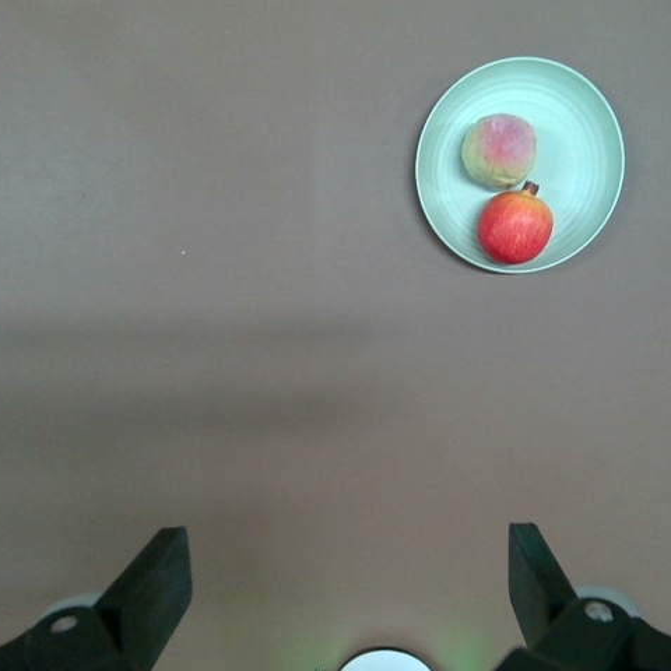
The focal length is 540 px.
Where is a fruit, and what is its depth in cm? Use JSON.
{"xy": [501, 140], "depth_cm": 53.9}
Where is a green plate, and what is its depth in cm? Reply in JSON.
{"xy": [579, 168], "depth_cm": 59.8}
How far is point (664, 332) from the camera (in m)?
0.630
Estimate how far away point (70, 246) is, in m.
0.626
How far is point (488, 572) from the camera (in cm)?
68.7
